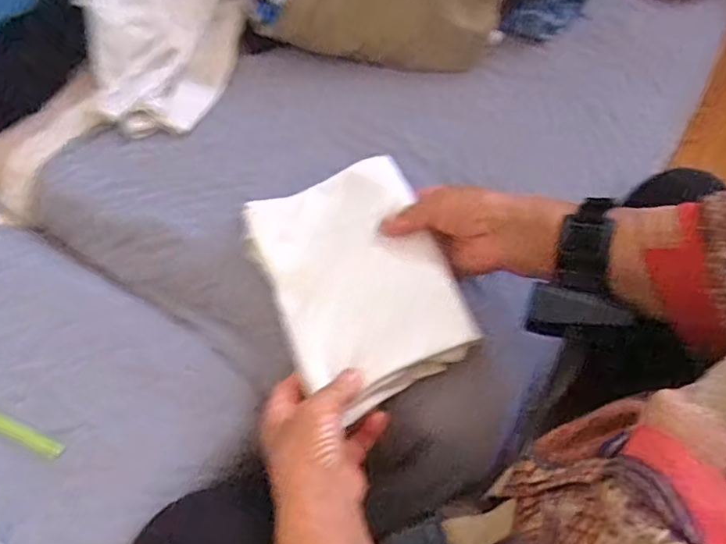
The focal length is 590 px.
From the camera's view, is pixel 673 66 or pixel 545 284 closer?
pixel 545 284

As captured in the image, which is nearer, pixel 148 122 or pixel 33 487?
pixel 33 487

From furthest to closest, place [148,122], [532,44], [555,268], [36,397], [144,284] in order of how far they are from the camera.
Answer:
[532,44]
[148,122]
[144,284]
[36,397]
[555,268]

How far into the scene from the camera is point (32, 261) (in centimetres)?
53.6

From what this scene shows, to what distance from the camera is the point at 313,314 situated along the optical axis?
474 millimetres

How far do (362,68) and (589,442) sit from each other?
476 mm

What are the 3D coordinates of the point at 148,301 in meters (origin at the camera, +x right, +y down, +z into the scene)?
(-0.195, 0.027, 0.533)

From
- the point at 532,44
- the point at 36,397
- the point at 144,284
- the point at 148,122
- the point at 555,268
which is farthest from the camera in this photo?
the point at 532,44

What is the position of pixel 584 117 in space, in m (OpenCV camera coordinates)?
(0.243, -0.169, 0.647)

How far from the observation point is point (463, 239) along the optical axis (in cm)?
46.1

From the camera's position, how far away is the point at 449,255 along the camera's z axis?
0.47 m

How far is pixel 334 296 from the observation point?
1.566 feet

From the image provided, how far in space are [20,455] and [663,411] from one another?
43.8cm

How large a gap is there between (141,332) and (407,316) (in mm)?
231

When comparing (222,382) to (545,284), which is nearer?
(545,284)

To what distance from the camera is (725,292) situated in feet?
1.19

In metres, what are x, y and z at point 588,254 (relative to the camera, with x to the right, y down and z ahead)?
(0.158, -0.012, 0.413)

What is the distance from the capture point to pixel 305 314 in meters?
0.47

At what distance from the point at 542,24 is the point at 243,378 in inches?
19.72

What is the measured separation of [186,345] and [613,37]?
586 mm

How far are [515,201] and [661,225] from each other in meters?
0.10

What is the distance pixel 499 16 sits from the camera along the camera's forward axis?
0.64m

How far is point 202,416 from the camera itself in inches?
18.46
